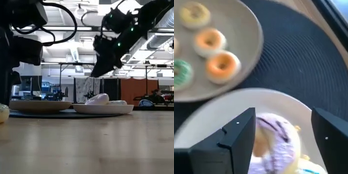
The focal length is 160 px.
Q: Which one's nearer, the purple-iced donut at pixel x=275, y=141 or pixel x=304, y=25?
[A] pixel x=304, y=25 [B] the purple-iced donut at pixel x=275, y=141
A: B
Q: Which one's nearer, pixel x=314, y=169 or pixel x=270, y=25?
[A] pixel x=270, y=25 [B] pixel x=314, y=169
A: B
Q: How far do you reckon pixel x=313, y=34 is from pixel x=309, y=23?
[A] 2.6 cm [B] 4.2 cm
A: A
Q: Report the point-to-point distance between the purple-iced donut at pixel x=275, y=141 and pixel x=182, y=8.
[A] 14.1 cm [B] 25.2 cm
A: B
Q: What's the z-distance of pixel x=309, y=23 from the camera?
[A] 123.8 cm [B] 254.0 cm [C] 29.4 cm [D] 60.4 cm
A: C
Q: depth of pixel x=182, y=8
[A] 7.4 cm [B] 50.6 cm [C] 14.1 cm [D] 26.7 cm
A: D
